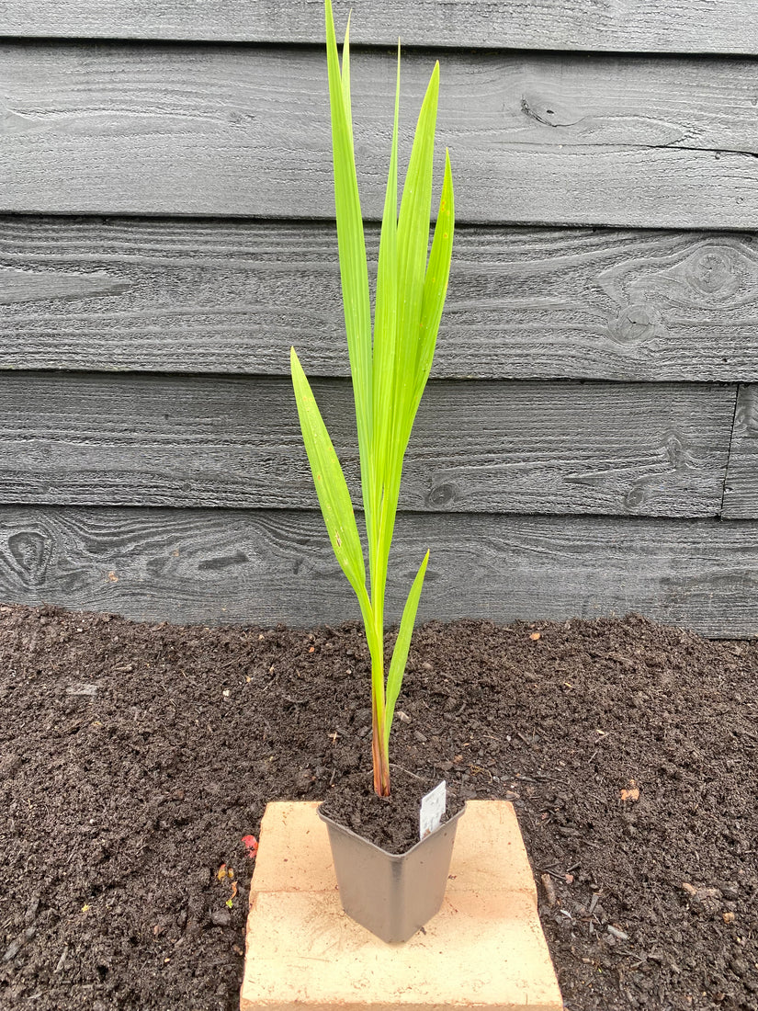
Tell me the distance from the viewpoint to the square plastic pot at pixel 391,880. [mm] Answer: about 627 mm
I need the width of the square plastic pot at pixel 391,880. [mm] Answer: about 85 mm
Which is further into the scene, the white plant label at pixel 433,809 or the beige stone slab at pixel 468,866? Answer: the beige stone slab
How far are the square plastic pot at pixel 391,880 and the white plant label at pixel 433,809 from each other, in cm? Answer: about 6.1 cm
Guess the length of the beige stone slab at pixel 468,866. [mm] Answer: about 236 mm
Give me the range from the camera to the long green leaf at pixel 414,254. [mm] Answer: about 556 mm
